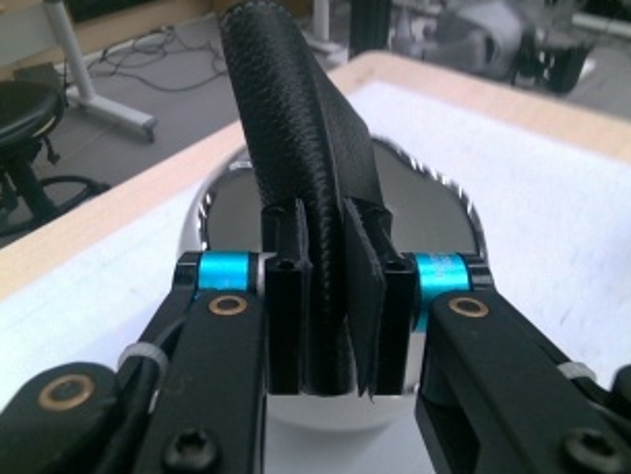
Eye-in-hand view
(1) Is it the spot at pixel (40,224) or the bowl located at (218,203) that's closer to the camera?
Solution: Looks like the bowl located at (218,203).
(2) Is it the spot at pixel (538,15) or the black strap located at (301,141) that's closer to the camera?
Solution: Looks like the black strap located at (301,141).
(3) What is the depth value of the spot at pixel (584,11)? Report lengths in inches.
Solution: Somewhere near 86.7 inches.
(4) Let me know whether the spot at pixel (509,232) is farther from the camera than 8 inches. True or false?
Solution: True.
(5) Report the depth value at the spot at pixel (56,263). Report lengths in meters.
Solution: The spot at pixel (56,263) sits about 0.308 meters away.
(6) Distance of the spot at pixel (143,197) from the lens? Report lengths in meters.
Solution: Roughly 0.363 meters from the viewpoint.
